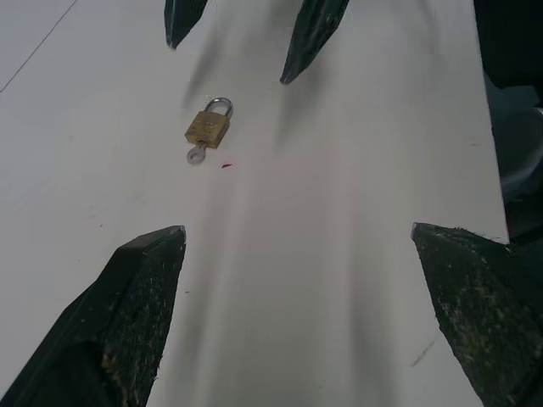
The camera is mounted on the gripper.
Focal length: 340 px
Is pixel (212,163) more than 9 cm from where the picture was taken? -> Yes
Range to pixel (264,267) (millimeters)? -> 180
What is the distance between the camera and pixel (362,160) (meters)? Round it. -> 0.21
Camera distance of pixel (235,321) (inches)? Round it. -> 7
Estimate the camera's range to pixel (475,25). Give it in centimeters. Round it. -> 26
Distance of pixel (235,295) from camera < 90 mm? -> No
